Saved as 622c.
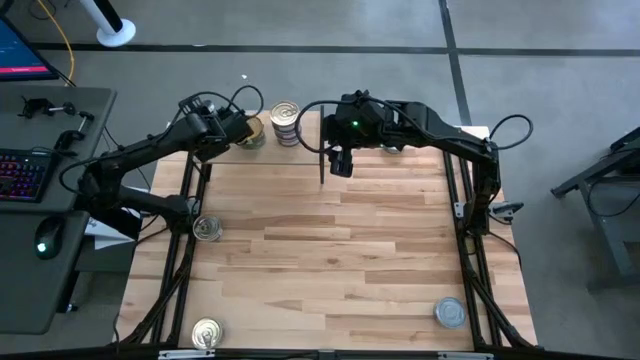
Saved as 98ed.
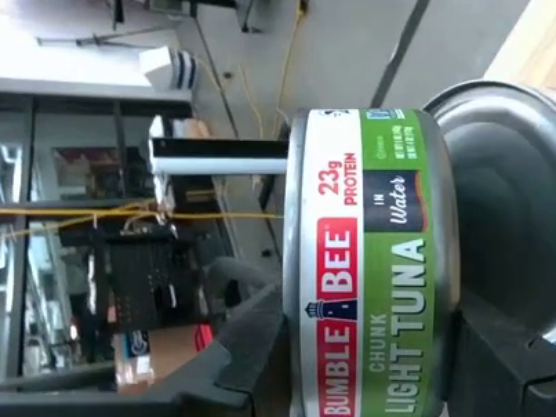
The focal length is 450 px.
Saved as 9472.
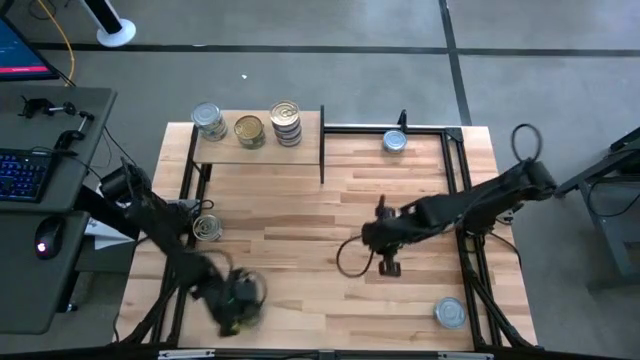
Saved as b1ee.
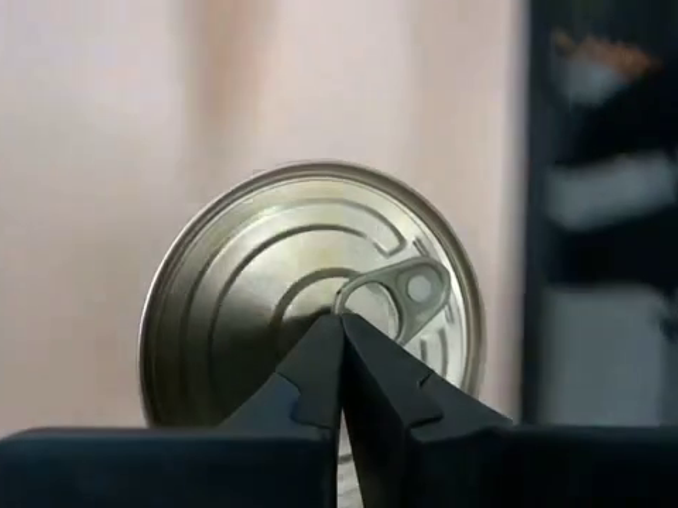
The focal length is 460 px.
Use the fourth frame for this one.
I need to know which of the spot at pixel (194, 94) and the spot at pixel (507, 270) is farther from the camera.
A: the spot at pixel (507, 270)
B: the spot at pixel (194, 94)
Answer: A
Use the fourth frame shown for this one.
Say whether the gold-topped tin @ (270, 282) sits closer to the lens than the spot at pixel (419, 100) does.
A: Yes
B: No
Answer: A
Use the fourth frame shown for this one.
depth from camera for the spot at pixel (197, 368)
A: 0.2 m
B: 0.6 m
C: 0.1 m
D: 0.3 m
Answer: C
